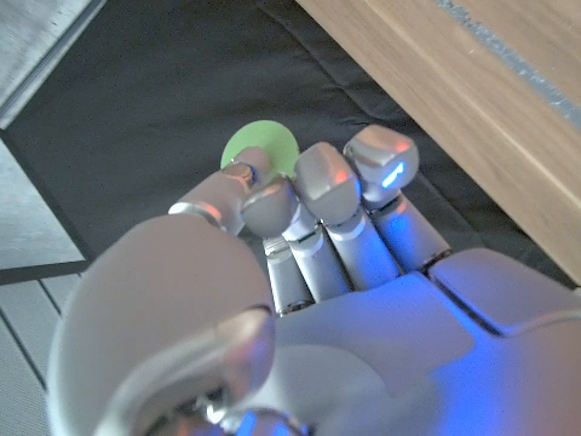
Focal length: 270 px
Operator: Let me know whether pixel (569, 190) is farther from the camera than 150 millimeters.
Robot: Yes.
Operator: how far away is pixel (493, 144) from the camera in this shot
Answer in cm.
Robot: 39.2
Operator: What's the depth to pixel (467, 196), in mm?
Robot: 528
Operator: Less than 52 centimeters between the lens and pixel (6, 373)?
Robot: No.
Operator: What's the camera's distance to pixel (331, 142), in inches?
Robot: 23.7
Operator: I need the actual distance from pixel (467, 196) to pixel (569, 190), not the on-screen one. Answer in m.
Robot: 0.197
